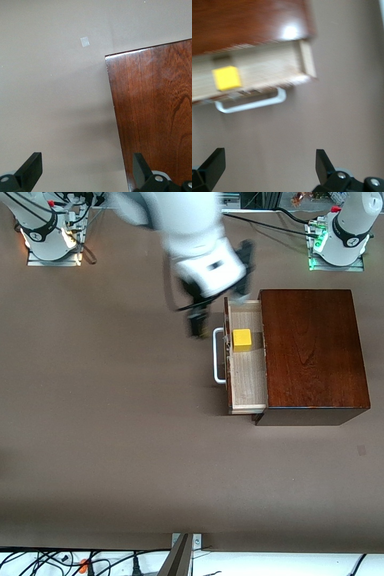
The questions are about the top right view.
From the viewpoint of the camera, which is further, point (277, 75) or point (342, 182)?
point (277, 75)

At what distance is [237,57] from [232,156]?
335mm

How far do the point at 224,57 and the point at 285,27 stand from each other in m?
0.180

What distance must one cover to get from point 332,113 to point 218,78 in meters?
0.399

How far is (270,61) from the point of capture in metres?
0.418

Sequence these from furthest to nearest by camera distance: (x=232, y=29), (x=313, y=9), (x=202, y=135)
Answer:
(x=313, y=9), (x=202, y=135), (x=232, y=29)

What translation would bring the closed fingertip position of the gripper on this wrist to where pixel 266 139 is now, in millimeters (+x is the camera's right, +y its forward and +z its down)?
(-59, 373, 92)

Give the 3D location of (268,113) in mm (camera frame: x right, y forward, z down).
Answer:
(-67, 539, 62)

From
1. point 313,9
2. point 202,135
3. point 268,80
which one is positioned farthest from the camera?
point 313,9

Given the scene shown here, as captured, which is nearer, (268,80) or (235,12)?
(235,12)

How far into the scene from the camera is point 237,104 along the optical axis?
1.719ft

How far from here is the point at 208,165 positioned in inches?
4.54

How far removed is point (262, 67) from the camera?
41.5cm

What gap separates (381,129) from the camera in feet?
1.930

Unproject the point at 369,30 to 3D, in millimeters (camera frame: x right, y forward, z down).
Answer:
(306, 588, -247)

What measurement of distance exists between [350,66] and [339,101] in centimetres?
13.6

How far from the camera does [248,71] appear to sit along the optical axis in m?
0.410

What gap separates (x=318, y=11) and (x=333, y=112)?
0.370 metres

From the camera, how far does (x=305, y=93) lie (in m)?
0.555

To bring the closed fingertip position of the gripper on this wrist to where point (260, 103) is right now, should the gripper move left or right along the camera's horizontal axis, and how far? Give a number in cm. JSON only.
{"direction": "left", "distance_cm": 5.5}

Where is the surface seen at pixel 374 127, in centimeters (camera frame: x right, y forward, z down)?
(32.4, 58.5, 11.7)

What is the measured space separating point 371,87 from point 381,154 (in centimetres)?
25.2

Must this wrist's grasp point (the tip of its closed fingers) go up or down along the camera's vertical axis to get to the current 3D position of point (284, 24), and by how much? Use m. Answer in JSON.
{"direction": "up", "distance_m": 0.215}

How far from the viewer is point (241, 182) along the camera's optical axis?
0.524m

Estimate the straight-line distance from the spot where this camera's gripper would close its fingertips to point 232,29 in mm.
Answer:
276

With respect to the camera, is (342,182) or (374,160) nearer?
(342,182)

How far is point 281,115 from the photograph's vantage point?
21.41 inches
